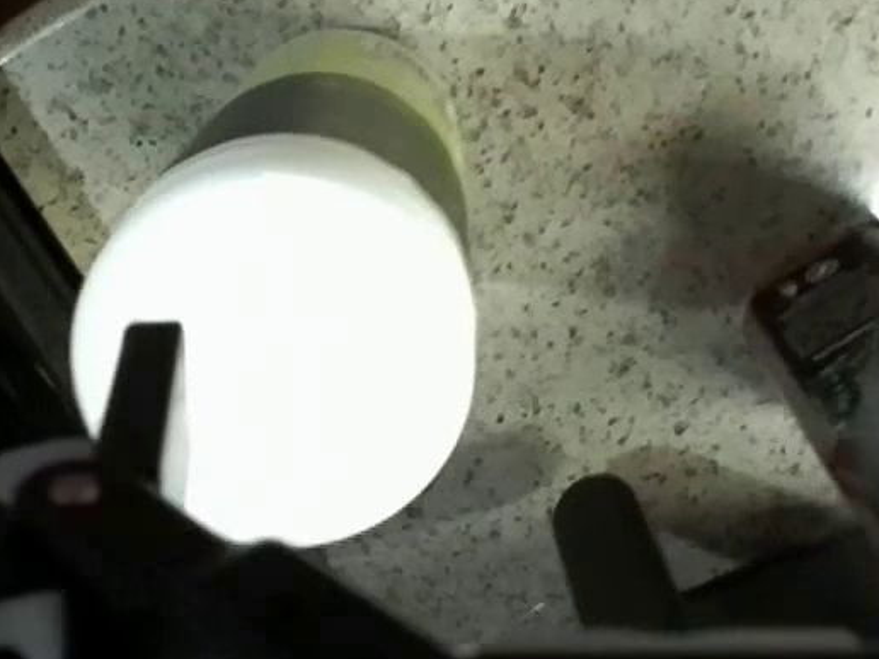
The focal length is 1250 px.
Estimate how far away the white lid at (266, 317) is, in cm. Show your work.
Real span ≈ 8.3 cm
Edge pixels: (142, 201), (435, 474)
Apparent span = √((435 - 142)² + (474 - 201)²) = 400 px
Depth = focal length · real span / apparent span = 1250 · 8.3 / 400 = 25.9 cm
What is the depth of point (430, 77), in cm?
41.0
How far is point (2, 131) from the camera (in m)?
0.466
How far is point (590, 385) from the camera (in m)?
0.473
